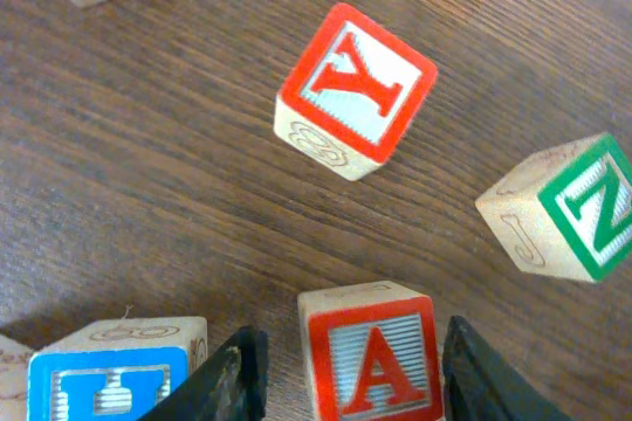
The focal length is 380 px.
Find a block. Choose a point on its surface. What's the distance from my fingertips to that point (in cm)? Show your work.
Where the fingertips would meet: pixel (338, 346), depth ≈ 9.5 cm
Block: pixel (356, 88), depth ≈ 9.2 cm
Forward = object depth − fingertip depth = 9.2 − 9.5 = -0.3 cm
Right of the fingertips ≈ 0.4 cm
Down from the fingertips ≈ -6.4 cm
Straight-line distance = √(forward² + right² + down²) = √((-0.3)² + 0.4² + (-6.4)²) = 6.4 cm
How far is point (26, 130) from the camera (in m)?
0.11
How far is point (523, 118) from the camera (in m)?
0.14
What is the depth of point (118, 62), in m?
0.11
